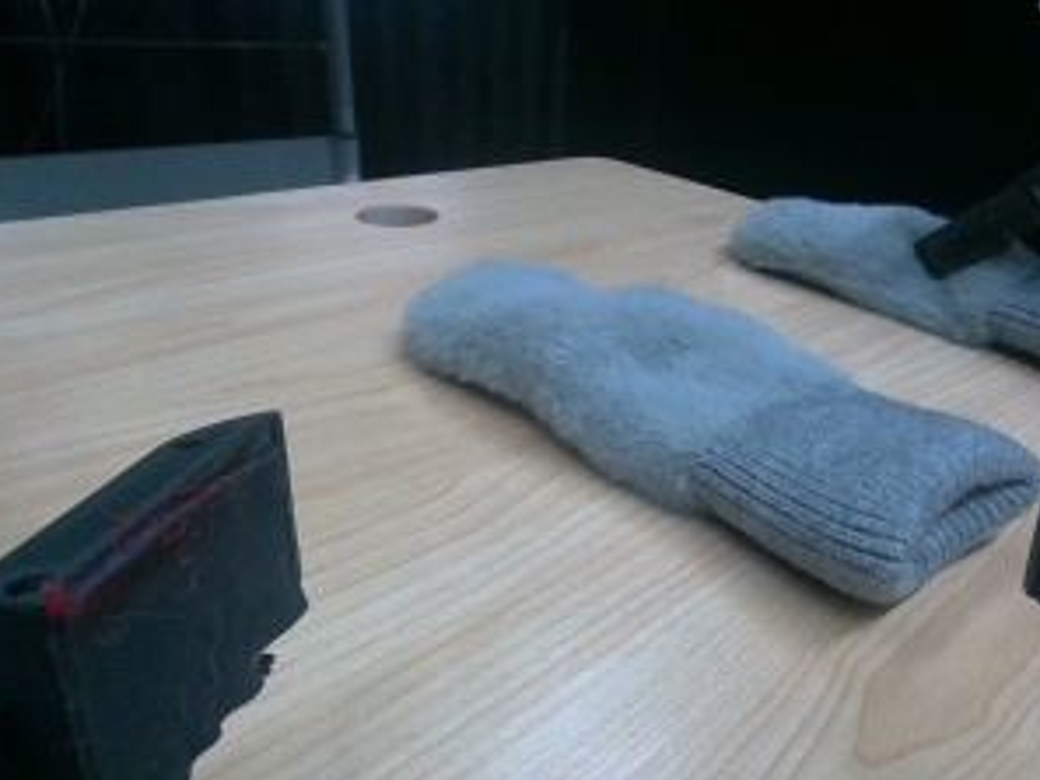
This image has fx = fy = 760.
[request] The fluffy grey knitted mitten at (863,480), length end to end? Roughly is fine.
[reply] about 21 cm
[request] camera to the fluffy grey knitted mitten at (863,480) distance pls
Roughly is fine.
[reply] about 19 cm
